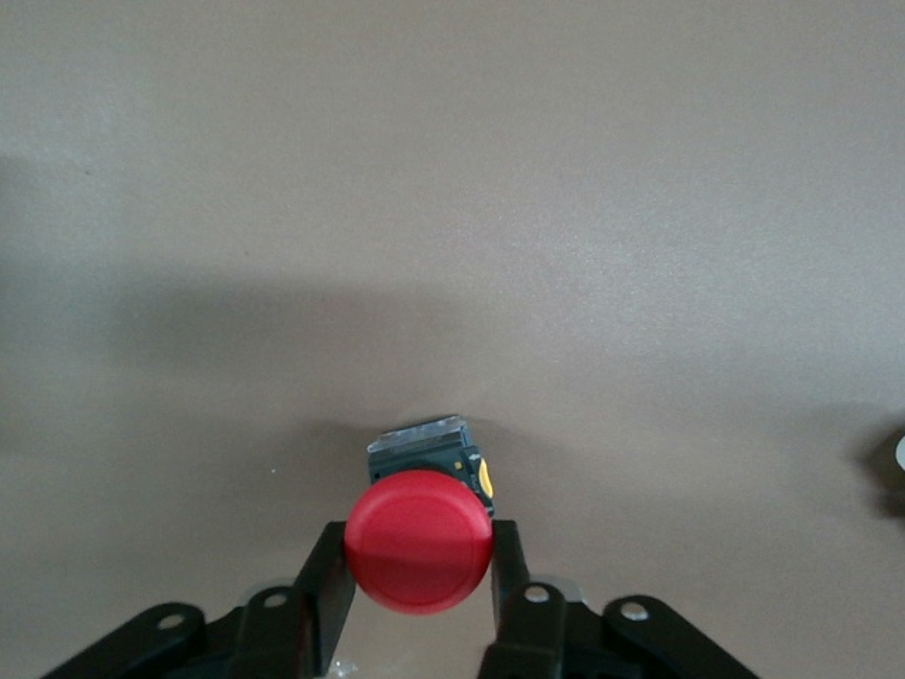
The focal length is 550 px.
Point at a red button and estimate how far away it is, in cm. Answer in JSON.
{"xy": [419, 531], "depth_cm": 14.0}
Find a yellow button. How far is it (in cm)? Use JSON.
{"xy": [482, 473], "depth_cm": 18.2}
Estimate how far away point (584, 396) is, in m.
0.216
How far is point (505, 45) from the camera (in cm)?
19.9
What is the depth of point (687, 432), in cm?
22.0
